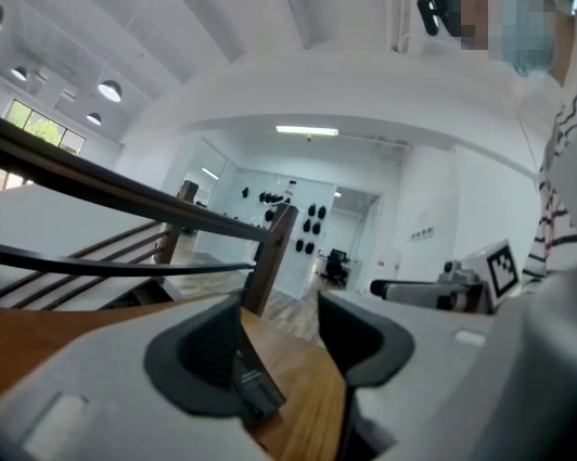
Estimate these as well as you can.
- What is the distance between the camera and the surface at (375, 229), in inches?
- Estimated at 115.0 inches.
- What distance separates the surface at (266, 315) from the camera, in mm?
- I'd say 2063 millimetres.
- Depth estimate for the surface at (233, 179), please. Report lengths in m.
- 3.950 metres.
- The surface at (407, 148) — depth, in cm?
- Somewhere near 257.4 centimetres.
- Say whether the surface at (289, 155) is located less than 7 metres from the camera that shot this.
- yes
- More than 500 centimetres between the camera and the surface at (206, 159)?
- no
